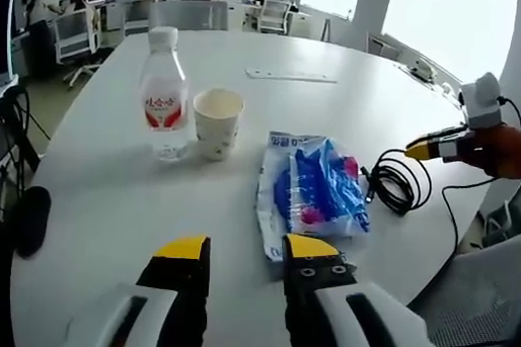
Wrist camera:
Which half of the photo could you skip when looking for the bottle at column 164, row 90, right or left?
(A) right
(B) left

(A) right

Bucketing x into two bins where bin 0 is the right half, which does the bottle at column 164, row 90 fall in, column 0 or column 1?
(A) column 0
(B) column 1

(B) column 1

